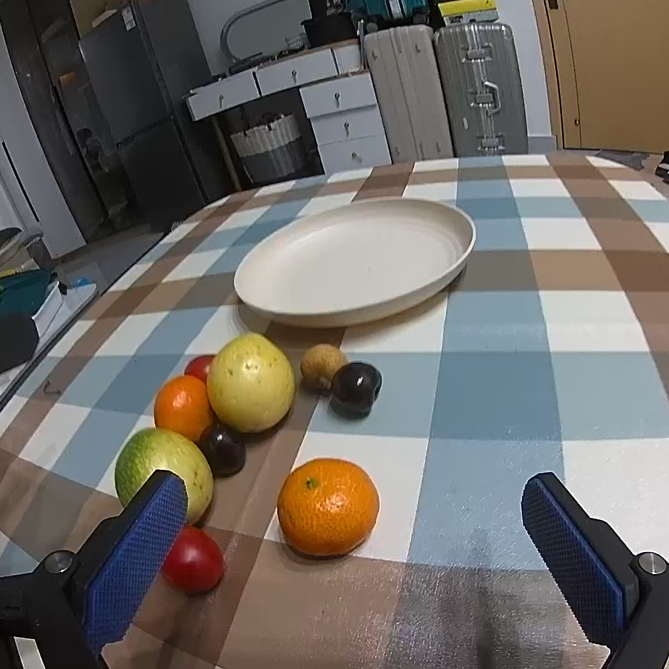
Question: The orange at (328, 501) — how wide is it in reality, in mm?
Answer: Best guess: 40 mm.

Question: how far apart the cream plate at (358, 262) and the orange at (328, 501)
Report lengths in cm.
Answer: Around 24 cm, point to point.

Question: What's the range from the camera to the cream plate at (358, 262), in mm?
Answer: I'd say 343 mm.

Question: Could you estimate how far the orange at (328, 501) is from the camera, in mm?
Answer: Roughly 148 mm.

